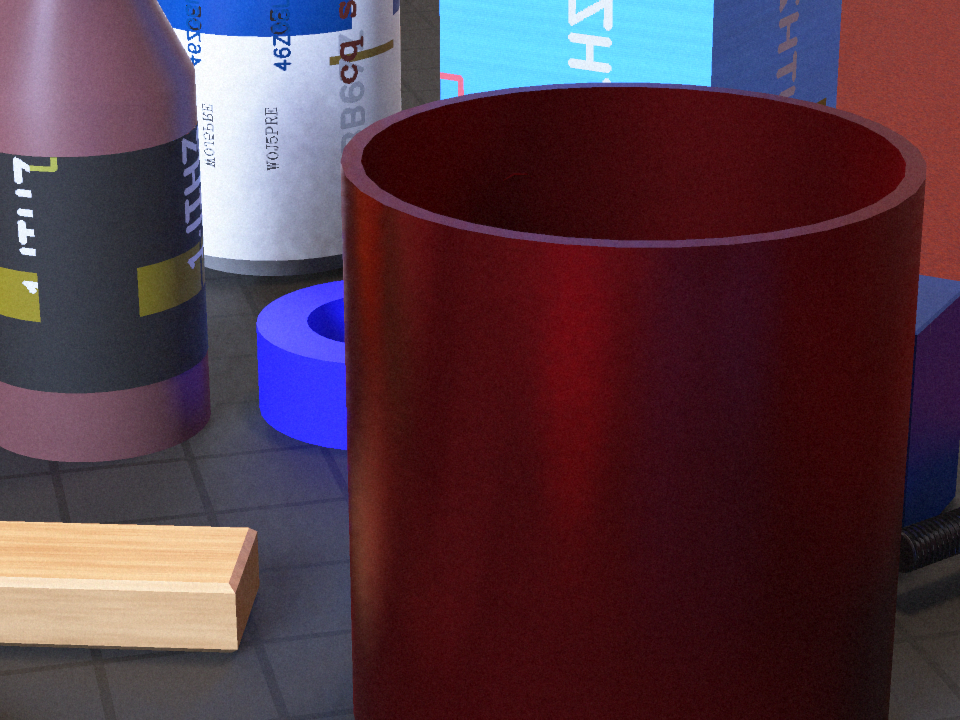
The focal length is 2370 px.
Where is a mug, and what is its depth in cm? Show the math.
Location: (627, 404)
Edge pixels: (346, 401), (909, 401)
Apparent size = 909 - 346 = 563 px
Physical size ≈ 8.3 cm
Depth = focal length * physical size / apparent size = 2370 * 8.3 / 563 = 34.9 cm
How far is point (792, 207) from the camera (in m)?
0.386
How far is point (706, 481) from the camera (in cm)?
32.6
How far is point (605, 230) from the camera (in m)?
0.400
